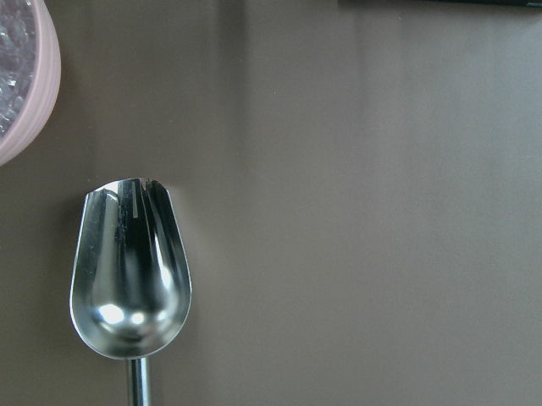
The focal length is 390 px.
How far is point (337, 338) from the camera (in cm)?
37.7
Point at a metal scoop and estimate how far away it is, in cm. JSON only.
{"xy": [130, 293], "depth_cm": 33.6}
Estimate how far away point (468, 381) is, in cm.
38.6
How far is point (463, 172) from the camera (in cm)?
37.7
